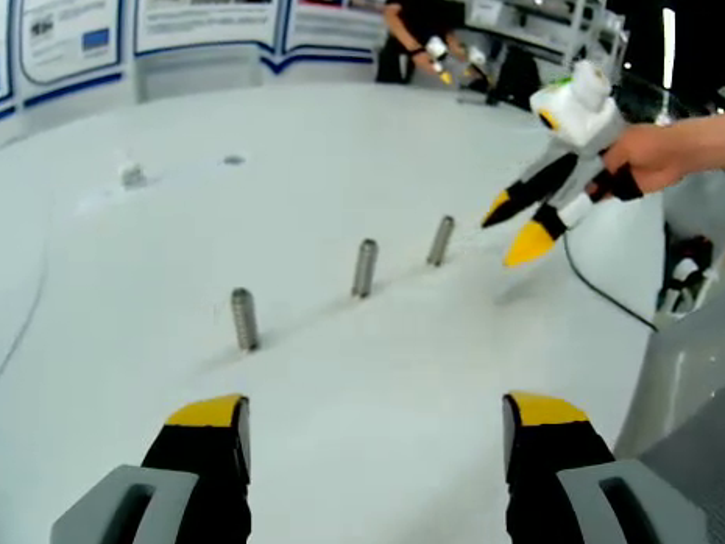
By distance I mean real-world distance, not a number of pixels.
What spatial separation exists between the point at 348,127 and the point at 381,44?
7.271ft

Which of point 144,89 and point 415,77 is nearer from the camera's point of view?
point 144,89

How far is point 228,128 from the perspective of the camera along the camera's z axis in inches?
23.22

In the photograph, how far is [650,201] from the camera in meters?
0.765

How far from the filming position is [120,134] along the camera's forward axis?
528 mm

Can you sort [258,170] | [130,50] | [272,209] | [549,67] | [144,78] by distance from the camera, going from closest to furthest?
1. [272,209]
2. [258,170]
3. [144,78]
4. [130,50]
5. [549,67]

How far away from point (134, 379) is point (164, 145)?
0.472 m

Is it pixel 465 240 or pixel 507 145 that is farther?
pixel 507 145

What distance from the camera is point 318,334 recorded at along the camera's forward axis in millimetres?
263

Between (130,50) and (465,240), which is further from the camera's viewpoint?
(130,50)

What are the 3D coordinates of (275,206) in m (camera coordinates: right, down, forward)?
(-0.108, -0.079, 0.392)

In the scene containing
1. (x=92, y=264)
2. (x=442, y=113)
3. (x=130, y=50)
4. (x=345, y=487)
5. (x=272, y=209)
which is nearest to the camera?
(x=345, y=487)

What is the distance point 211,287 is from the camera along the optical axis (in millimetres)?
279

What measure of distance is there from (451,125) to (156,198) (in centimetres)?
77.9

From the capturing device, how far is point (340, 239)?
362 millimetres

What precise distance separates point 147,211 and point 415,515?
16.41 inches

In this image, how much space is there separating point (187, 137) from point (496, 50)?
3.562 m

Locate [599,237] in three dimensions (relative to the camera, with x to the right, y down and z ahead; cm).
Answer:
(41.9, -5.2, 47.5)

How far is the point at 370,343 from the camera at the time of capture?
263mm

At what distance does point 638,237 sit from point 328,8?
2.363 meters

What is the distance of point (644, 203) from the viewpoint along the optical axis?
2.392 feet

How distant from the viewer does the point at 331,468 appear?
0.600ft

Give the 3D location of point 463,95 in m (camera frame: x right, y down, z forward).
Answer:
(0.502, -0.865, 1.416)
